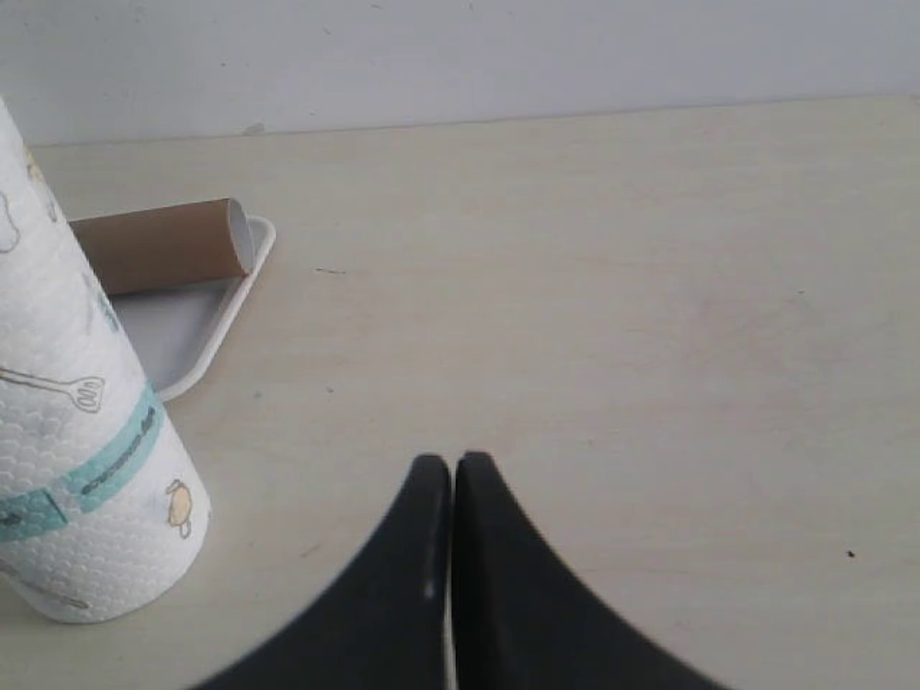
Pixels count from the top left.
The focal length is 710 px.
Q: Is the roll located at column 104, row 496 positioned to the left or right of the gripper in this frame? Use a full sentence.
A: Horizontally, the roll located at column 104, row 496 is offset from the gripper to the left.
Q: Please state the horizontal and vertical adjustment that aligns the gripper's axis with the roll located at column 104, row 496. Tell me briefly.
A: Shift 124 millimeters left and 78 millimeters down.
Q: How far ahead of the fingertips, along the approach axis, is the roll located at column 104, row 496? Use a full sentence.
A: The along-axis distance from the fingertips to the roll located at column 104, row 496 works out to 116 millimeters.
